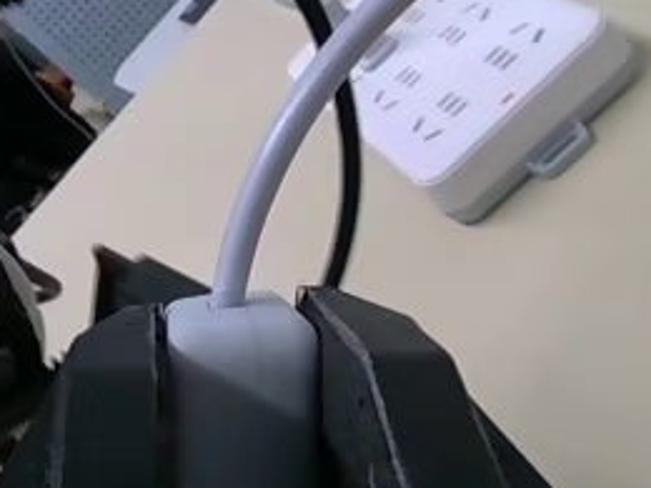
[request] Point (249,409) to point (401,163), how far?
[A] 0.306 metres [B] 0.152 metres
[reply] [A] 0.306 metres
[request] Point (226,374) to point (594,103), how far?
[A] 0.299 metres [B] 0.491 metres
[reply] [A] 0.299 metres
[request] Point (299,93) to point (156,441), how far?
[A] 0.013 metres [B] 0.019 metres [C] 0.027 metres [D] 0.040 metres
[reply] [D] 0.040 metres
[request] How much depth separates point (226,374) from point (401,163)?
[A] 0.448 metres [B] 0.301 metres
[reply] [B] 0.301 metres
